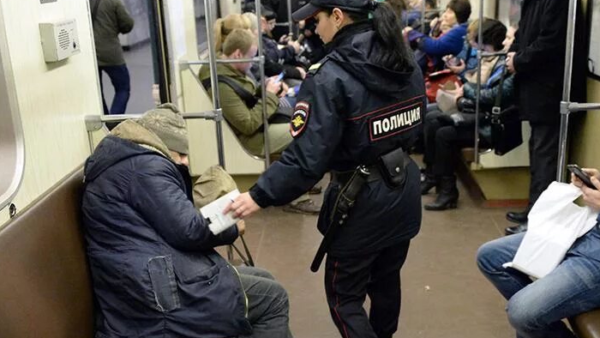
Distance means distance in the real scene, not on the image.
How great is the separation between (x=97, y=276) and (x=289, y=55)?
192 inches

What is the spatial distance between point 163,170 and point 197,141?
114 inches

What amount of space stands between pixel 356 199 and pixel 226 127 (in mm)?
2694

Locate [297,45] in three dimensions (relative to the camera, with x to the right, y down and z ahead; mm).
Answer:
(-31, -1323, 7506)

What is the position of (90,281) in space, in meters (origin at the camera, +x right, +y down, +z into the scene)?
(-0.71, 0.38, 2.39)

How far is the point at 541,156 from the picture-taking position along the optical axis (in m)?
4.37

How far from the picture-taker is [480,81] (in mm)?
4787

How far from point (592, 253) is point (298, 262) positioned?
6.58 ft

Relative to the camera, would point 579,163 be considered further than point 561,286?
Yes

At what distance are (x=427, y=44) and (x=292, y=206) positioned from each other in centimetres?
201

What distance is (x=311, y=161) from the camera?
2.37 m

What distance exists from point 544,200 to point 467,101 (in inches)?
94.4

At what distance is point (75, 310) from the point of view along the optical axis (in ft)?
7.28

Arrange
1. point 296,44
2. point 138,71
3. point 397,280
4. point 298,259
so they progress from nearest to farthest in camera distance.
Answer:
1. point 397,280
2. point 298,259
3. point 296,44
4. point 138,71

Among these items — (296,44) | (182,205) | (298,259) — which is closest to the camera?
(182,205)

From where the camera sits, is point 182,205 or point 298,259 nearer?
point 182,205

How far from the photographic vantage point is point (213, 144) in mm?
5216

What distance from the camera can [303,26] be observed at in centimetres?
711

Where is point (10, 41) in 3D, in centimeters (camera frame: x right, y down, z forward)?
(-91, -40, 222)

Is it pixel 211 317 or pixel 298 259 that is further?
pixel 298 259

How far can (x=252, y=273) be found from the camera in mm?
2758

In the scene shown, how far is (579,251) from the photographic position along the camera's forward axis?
260 centimetres

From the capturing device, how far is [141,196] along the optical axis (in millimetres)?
2258
